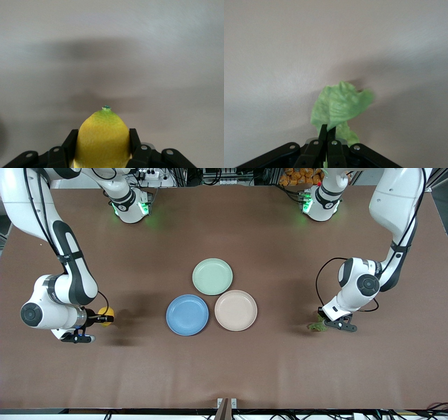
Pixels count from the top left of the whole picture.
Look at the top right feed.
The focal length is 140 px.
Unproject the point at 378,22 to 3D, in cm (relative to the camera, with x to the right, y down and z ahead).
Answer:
(6.0, -9.1, 19.6)

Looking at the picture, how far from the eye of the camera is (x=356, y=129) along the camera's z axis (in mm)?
208

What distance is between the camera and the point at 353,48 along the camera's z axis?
200 millimetres

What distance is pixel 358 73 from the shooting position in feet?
0.664

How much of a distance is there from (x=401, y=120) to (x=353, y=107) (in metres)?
0.095

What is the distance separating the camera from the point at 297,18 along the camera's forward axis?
0.202 metres

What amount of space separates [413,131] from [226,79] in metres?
0.302

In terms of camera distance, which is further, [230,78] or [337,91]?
[230,78]

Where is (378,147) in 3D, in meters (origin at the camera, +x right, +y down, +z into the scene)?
(0.064, 0.096, 0.208)

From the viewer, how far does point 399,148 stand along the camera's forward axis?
20.7cm

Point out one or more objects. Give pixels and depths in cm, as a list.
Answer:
- leaf (339, 107): 15.6 cm

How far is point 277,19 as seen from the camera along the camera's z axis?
0.666 ft

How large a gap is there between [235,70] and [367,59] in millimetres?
206

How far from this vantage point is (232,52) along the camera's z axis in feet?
0.688

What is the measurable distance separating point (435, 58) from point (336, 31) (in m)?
0.150

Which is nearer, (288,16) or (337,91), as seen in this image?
(337,91)

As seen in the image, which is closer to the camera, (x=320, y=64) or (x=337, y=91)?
(x=337, y=91)

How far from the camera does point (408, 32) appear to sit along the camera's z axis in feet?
0.640
